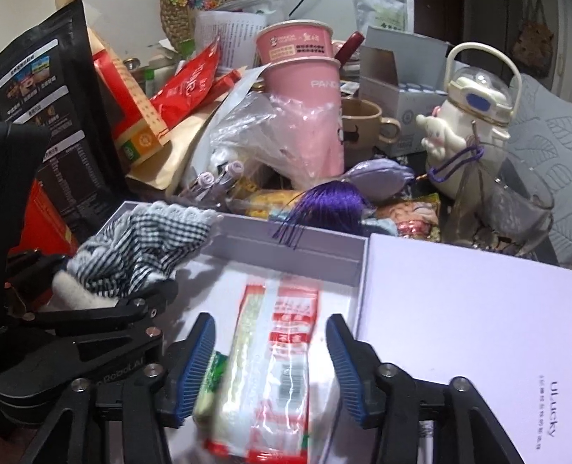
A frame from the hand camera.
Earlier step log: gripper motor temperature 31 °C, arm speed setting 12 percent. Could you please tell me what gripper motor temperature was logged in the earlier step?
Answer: The logged gripper motor temperature was 31 °C.
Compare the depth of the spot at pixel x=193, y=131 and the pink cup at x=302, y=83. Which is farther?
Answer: spot at pixel x=193, y=131
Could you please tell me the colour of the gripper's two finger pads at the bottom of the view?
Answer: Blue-grey
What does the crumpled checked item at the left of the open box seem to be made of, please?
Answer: Fabric
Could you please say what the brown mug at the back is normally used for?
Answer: Holding drinks
